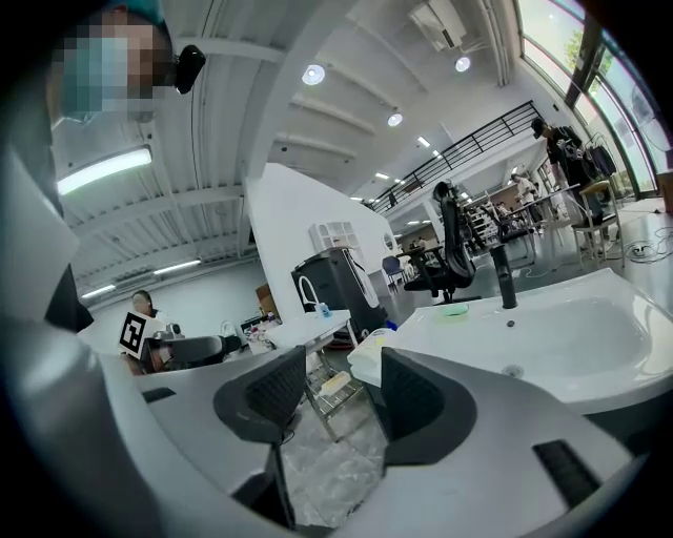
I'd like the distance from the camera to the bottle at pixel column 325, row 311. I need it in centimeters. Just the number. 115.9
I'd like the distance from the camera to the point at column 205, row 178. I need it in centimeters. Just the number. 159.8
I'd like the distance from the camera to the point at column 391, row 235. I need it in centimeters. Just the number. 491.5
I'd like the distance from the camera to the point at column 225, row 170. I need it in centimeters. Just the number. 168.1
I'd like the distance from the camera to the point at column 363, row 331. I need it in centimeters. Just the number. 155.6
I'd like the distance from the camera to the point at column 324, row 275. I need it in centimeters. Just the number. 161.7
